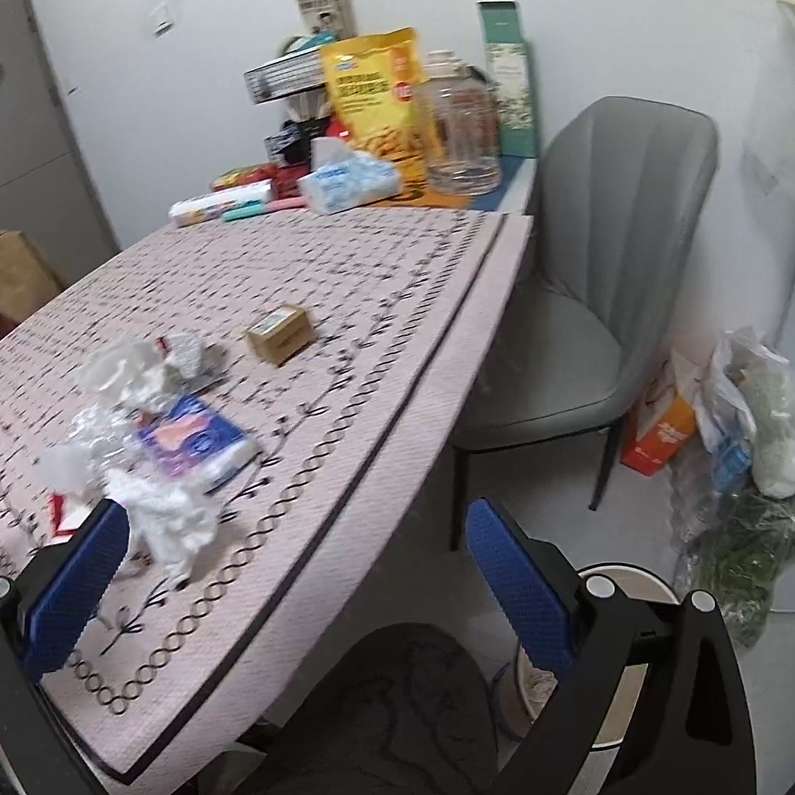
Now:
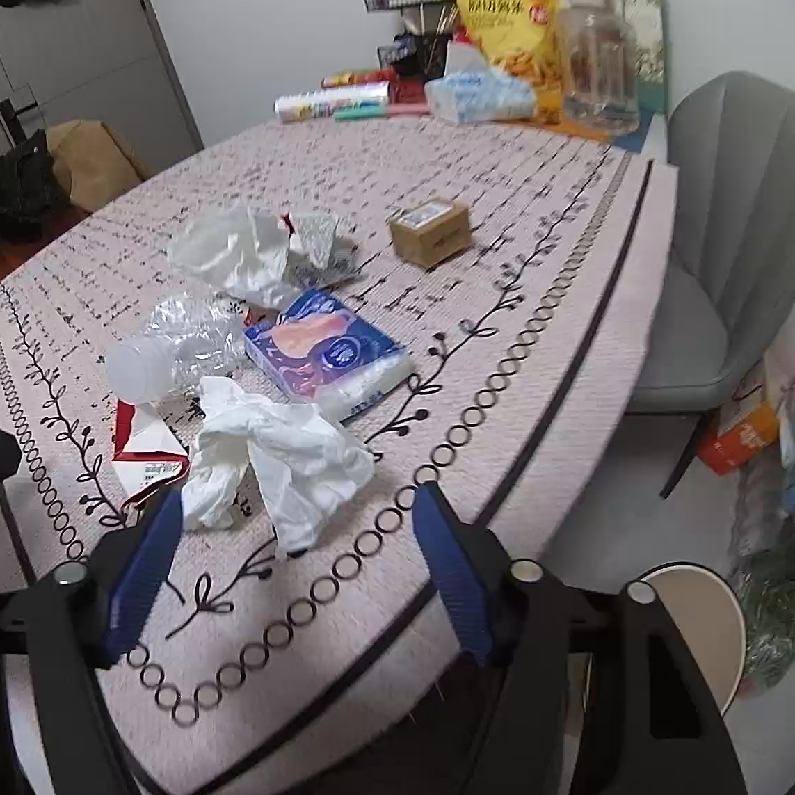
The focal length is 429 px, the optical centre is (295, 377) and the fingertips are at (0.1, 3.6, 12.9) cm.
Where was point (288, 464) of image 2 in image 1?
[161, 523]
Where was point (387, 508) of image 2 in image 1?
[240, 549]
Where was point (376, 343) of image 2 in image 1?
[228, 433]
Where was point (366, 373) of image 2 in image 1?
[221, 456]
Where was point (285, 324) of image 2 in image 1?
[165, 425]
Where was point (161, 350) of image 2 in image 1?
[80, 452]
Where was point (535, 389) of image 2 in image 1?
[354, 450]
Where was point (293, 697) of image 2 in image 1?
[189, 683]
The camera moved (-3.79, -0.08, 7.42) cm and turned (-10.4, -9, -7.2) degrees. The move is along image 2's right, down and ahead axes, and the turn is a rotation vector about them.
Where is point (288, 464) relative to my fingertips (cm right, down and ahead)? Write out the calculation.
Same point in image 1: (161, 523)
Lens distortion: too large to triangulate
Depth by eye ≈ 14.0 cm
Right of the camera = (x − centre x) × depth / focal length = (288 − 295) × 14.0 / 429 = -0.2 cm
Down from the camera = (y − centre y) × depth / focal length = (464 − 377) × 14.0 / 429 = 2.8 cm
From the fingertips = (right, down, depth) − fingertips = (-0.2, 2.8, 14.0) − (0.1, 3.6, 12.9) = (-0.3, -0.8, 1.1) cm
Between the fingers? maybe
